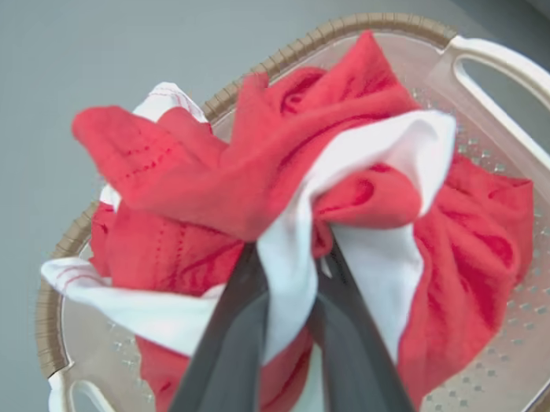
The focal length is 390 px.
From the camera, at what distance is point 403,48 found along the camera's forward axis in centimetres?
24.2

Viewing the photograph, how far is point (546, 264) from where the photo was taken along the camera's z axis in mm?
272

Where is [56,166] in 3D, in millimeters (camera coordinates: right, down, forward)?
(-236, -43, 418)

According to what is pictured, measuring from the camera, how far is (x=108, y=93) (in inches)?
16.74

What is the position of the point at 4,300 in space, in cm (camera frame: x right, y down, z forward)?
(-28.3, 9.9, 40.1)

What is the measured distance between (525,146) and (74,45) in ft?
1.51

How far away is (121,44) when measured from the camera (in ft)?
1.42

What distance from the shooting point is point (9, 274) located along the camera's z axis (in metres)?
0.41

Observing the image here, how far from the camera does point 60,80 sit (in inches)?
17.11

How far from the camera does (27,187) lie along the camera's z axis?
1.370ft

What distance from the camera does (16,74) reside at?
44.3 cm

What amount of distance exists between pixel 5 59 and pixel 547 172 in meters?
0.55

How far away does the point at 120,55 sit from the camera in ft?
1.42

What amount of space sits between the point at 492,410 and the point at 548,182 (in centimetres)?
15.2

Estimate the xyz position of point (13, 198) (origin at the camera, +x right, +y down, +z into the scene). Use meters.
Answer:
(-0.283, -0.008, 0.418)

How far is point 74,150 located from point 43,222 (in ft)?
0.27

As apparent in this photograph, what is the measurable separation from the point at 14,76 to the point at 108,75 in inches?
4.60

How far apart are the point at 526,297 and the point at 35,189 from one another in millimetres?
473
